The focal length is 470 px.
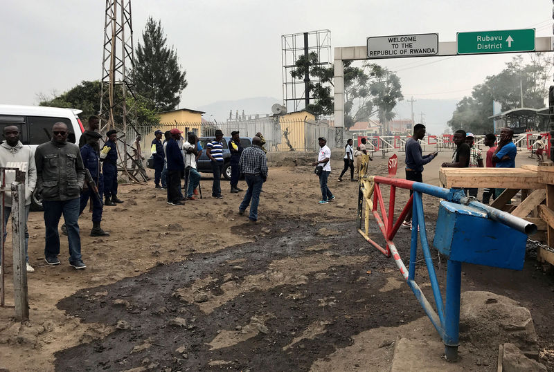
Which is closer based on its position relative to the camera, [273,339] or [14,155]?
[273,339]

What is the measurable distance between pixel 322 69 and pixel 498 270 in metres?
33.3

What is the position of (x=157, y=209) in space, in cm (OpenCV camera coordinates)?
(-246, 48, 963)

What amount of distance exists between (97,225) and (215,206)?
10.4ft

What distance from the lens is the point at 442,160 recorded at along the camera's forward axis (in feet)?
67.1

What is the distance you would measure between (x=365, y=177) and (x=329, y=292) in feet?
6.97

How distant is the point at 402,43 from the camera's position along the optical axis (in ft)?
67.3

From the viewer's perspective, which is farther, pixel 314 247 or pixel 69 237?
pixel 314 247

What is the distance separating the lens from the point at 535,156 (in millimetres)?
20859

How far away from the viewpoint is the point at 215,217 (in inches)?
350

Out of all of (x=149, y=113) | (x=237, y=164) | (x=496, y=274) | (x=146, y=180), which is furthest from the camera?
(x=149, y=113)

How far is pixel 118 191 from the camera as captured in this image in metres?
12.8

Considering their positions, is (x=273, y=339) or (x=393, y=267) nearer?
(x=273, y=339)

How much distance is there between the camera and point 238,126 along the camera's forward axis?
24.4 metres

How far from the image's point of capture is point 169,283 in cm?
520

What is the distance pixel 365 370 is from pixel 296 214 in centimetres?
666

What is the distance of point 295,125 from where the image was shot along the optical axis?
24.4 metres

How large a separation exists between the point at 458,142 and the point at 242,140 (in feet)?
27.8

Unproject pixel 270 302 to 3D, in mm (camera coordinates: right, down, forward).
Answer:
(-63, 1112, 4465)

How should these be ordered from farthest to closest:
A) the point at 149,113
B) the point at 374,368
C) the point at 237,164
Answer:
the point at 149,113 → the point at 237,164 → the point at 374,368

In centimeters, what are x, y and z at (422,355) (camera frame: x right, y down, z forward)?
(88, 103, 286)

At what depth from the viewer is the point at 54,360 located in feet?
11.3

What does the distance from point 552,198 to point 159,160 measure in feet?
33.8
